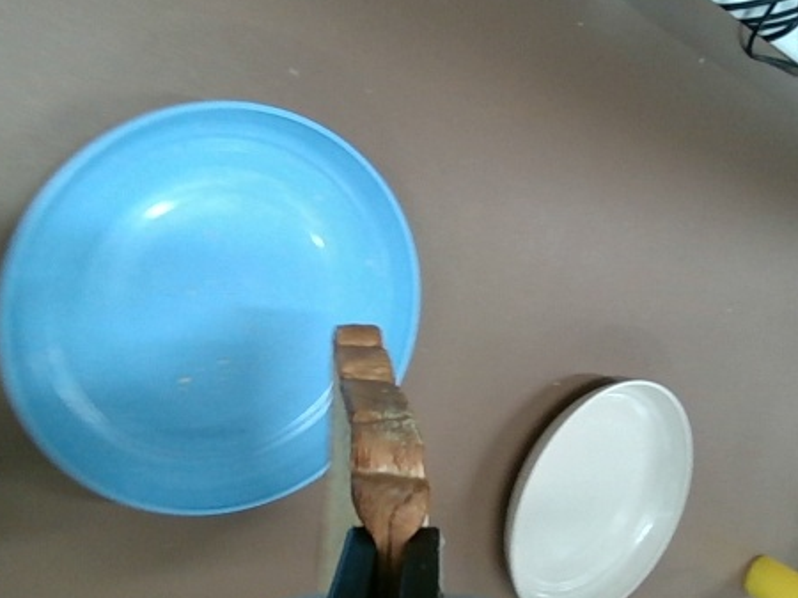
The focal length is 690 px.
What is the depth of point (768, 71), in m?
0.588
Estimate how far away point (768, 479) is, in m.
0.743
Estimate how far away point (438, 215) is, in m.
0.417
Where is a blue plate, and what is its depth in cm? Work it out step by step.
Pixel: (187, 265)
Edges: (67, 471), (339, 138)
Size in the image = sqrt((339 - 67)**2 + (471 - 138)**2) = 430 px
Physical size ~ 20.3 cm
Distance = focal length * physical size / size in the image = 690 * 20.3 / 430 = 32.6 cm
